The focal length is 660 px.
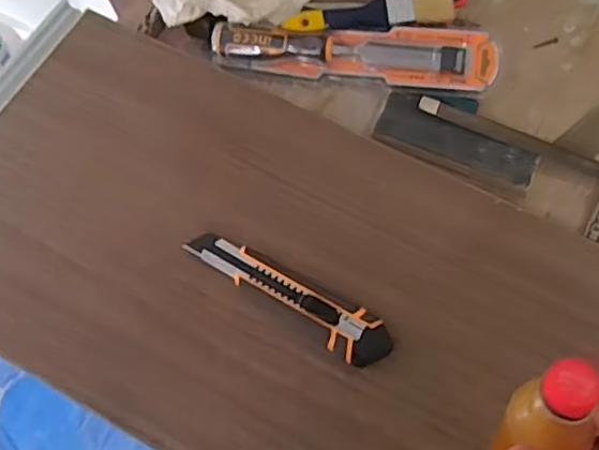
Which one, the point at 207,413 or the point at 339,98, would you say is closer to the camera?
the point at 207,413

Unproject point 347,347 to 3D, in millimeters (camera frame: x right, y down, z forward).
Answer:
(44, 107, 589)

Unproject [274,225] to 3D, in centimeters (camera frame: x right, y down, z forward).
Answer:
(-2.2, 0.0, 66.1)

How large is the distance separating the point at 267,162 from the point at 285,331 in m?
0.170

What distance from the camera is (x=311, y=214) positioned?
661mm

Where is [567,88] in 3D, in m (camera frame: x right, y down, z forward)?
(0.297, -0.151, 0.690)

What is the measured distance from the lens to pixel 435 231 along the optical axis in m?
0.633

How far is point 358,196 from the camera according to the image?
660mm

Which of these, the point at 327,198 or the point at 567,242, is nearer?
the point at 567,242

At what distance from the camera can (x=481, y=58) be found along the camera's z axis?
68.0 centimetres

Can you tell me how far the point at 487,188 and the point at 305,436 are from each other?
28.8cm

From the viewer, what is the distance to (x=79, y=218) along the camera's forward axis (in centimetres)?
67.9

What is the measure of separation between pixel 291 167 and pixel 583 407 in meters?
0.391

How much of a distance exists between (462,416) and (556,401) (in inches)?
8.97

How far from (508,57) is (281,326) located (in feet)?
1.302

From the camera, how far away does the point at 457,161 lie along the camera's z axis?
0.664m

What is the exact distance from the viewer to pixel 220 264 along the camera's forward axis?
63.8 cm

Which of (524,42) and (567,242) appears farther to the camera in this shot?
(524,42)

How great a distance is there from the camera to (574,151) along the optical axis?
0.672 metres

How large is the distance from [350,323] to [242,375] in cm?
10.4

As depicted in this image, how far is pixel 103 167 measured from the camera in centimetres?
69.3
